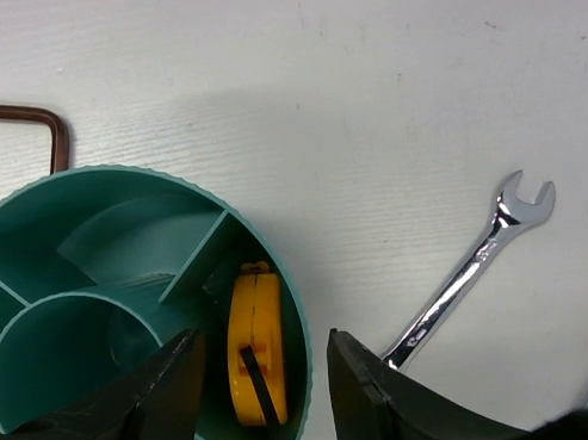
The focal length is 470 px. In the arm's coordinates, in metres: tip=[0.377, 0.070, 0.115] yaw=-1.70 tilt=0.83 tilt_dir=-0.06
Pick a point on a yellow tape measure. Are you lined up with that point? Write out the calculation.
Yellow tape measure: at (255, 309)
Going straight down, the gripper lands at: (268, 329)
Error right in the picture ~ -0.005 m
Error up in the picture ~ 0.007 m
Picture right, in the arm's axes = (cos(yaw), sin(yaw)) = (cos(-1.70), sin(-1.70)) = (-0.129, -0.992)
Picture up, in the arm's axes = (-sin(yaw), cos(yaw)) = (0.992, -0.129)
Move = error right * picture right + error up * picture up = -0.005 * (-0.129, -0.992) + 0.007 * (0.992, -0.129) = (0.008, 0.004) m
Goal = tip + move = (0.377, 0.070) + (0.008, 0.004) = (0.385, 0.074) m
Length of the move = sqrt(0.008**2 + 0.004**2) = 0.009 m
Lined up (within 0.02 m)? 0.009 < 0.02, so yes
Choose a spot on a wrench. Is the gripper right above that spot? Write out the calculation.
Wrench: at (514, 216)
Going straight down, the gripper lands at: (268, 329)
Error right in the picture ~ 0.124 m
Error up in the picture ~ 0.048 m
Picture right, in the arm's axes = (cos(yaw), sin(yaw)) = (cos(-1.70), sin(-1.70)) = (-0.129, -0.992)
Picture up, in the arm's axes = (-sin(yaw), cos(yaw)) = (0.992, -0.129)
Move = error right * picture right + error up * picture up = 0.124 * (-0.129, -0.992) + 0.048 * (0.992, -0.129) = (0.032, -0.129) m
Goal = tip + move = (0.377, 0.070) + (0.032, -0.129) = (0.409, -0.059) m
Length of the move = sqrt(0.032**2 + (-0.129)**2) = 0.133 m
Lined up (within 0.02 m)? 0.133 >= 0.02, so no
